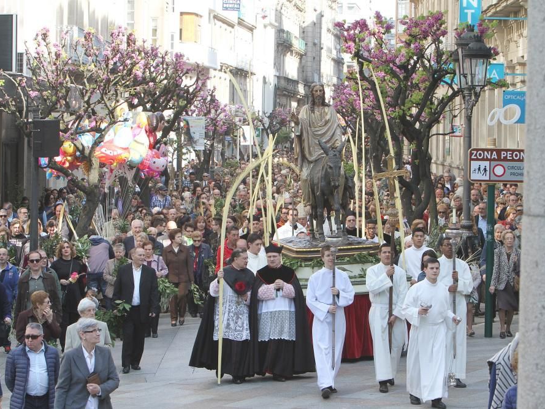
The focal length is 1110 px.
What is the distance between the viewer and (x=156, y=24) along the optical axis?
56848 mm

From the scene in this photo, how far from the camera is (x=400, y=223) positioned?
39.7 ft

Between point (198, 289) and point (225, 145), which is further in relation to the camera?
point (225, 145)

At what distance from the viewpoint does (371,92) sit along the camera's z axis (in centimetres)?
2490

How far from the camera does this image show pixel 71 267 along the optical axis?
1390 centimetres

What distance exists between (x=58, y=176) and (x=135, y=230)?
41.2ft

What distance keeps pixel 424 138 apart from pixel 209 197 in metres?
6.66

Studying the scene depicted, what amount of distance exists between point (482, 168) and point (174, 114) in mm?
19129

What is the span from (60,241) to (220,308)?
520 cm

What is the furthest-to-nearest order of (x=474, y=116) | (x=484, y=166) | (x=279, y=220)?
(x=474, y=116)
(x=279, y=220)
(x=484, y=166)

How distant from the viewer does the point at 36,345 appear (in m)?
8.33

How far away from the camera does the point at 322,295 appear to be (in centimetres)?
1132

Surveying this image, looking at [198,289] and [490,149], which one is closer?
[490,149]

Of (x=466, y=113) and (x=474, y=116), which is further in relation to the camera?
(x=474, y=116)

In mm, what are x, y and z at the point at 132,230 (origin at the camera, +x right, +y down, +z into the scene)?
(-2125, 390, 16868)

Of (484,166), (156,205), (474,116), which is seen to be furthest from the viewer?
(474,116)

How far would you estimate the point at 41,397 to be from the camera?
839cm

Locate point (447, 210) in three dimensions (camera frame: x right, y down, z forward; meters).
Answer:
(3.04, 0.10, 19.23)

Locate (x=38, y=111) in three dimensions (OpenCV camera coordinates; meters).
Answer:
(-5.21, -2.07, 24.89)

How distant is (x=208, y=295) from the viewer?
1237cm

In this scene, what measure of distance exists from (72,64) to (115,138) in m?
5.20

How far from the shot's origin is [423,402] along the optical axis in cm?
1042

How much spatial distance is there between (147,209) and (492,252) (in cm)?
1175
